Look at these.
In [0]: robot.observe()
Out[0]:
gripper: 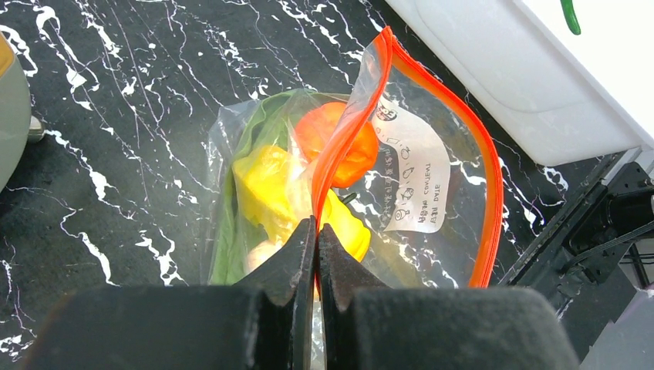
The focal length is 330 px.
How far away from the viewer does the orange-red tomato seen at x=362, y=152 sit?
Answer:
Approx. 26.2cm
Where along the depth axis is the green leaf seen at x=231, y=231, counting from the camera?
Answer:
Approx. 32.2cm
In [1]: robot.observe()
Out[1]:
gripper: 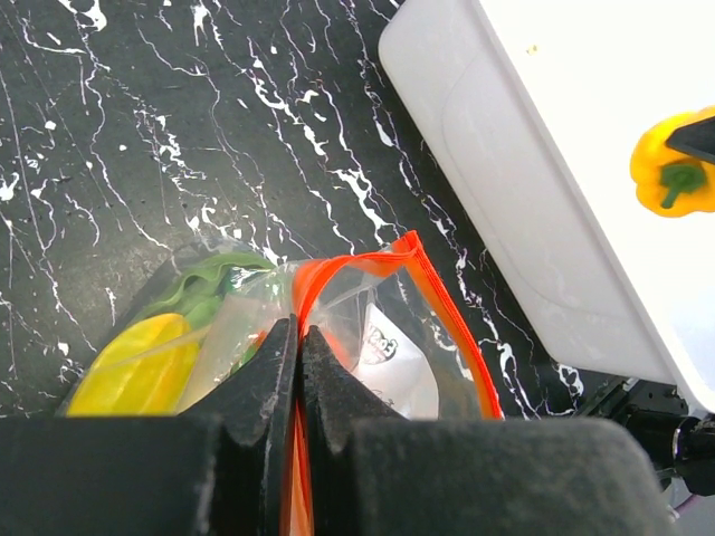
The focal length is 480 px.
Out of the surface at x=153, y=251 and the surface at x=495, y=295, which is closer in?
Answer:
The surface at x=153, y=251
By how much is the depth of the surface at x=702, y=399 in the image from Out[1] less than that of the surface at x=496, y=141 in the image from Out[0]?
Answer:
6.4cm
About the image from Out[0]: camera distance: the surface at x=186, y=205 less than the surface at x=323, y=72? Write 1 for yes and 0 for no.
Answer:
1
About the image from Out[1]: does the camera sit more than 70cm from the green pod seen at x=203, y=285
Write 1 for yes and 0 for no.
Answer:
0
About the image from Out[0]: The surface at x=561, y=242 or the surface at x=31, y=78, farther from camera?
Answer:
The surface at x=561, y=242
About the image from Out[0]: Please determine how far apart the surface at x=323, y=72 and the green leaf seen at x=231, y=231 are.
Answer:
Approx. 21.2cm
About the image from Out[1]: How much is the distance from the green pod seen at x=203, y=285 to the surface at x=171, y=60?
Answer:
Approx. 17.7cm
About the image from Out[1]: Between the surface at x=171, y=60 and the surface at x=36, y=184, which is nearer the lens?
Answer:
The surface at x=36, y=184
